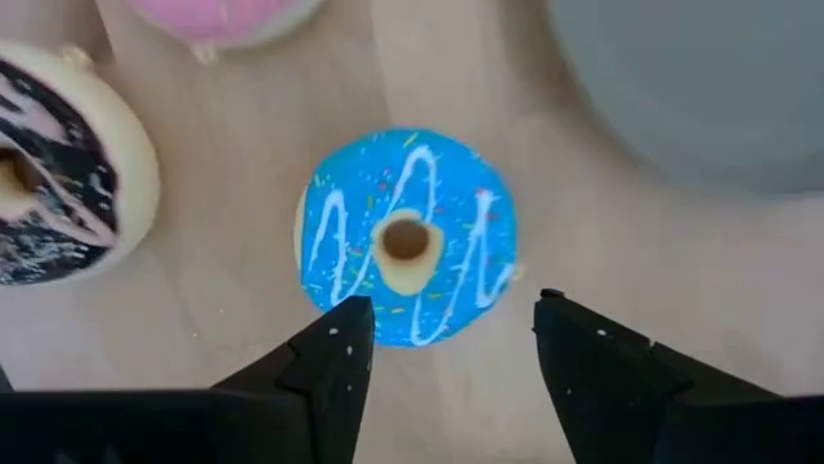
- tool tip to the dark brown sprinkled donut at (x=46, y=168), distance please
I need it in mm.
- Roughly 146 mm.
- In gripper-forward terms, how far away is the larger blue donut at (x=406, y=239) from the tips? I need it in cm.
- Roughly 6 cm.
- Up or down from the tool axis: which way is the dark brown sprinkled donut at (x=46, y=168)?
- Up.
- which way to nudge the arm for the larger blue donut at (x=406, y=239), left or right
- Left.
